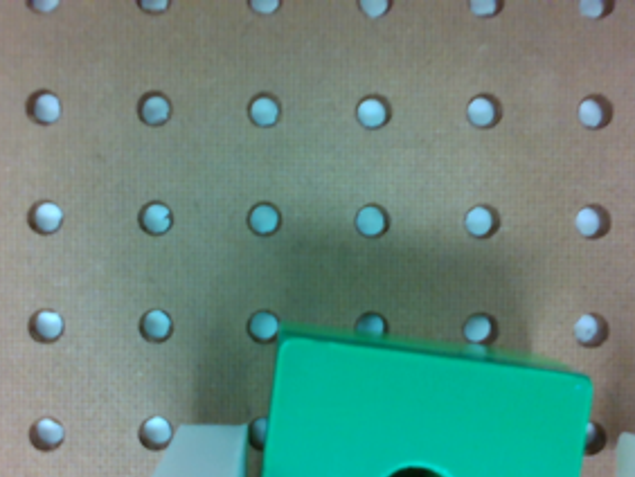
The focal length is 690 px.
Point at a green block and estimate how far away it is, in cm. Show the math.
Location: (399, 439)
Endpoints: (268, 432), (579, 465)
Size in the image = sqrt((579 - 268)^2 + (465 - 432)^2) = 313 px
Actual size ≈ 5.9 cm
Distance from the camera = focal length * actual size / size in the image = 690 * 5.9 / 313 = 13.0 cm
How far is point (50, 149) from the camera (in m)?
0.16
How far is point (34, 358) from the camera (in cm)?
16.1
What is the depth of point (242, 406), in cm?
16.2
